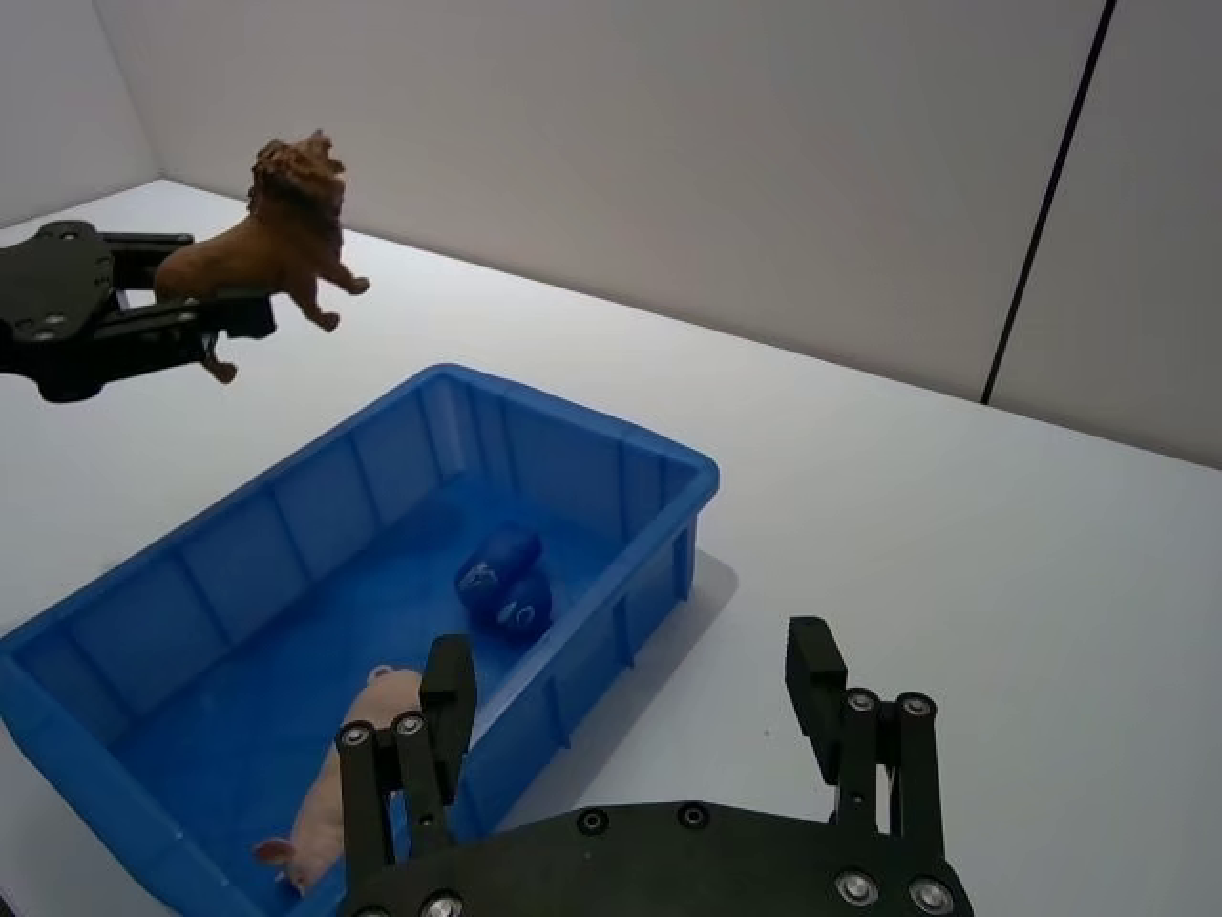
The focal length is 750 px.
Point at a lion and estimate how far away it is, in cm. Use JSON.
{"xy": [287, 243], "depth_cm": 29.1}
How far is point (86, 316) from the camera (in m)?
0.257
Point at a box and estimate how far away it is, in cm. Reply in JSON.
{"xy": [180, 696], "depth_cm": 33.2}
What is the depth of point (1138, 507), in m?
0.399
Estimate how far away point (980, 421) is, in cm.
46.6
